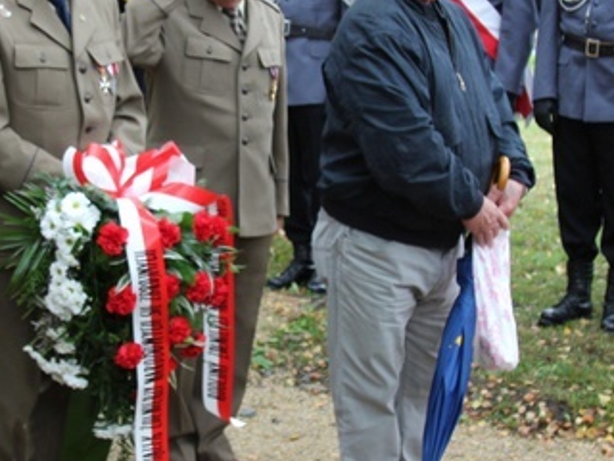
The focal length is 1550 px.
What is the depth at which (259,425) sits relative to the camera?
22.3 ft

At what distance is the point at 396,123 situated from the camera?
4.84m

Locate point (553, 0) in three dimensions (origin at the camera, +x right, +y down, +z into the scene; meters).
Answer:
(1.29, -1.20, 8.19)

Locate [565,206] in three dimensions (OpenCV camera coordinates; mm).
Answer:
(1372, -130, 8389)

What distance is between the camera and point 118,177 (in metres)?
4.97

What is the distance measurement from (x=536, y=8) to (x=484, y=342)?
3.33 meters

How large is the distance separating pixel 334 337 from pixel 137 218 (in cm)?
82

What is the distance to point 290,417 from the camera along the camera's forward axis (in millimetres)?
6941

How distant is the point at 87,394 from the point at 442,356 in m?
1.21

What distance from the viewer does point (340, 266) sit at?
5159 mm

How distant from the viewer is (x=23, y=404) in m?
5.19

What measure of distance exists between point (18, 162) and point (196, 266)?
67 centimetres

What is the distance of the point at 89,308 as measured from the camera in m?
4.89

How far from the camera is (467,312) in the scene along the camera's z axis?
17.4 feet

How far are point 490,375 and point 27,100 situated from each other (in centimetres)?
316

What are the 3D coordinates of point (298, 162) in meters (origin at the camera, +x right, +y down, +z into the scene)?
(-0.05, -0.40, 9.19)

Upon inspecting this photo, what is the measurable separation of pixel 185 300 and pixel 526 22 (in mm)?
3799

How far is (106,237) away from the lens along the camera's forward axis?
479 cm

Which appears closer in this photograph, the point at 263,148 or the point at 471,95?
the point at 471,95

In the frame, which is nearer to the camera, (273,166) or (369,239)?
(369,239)
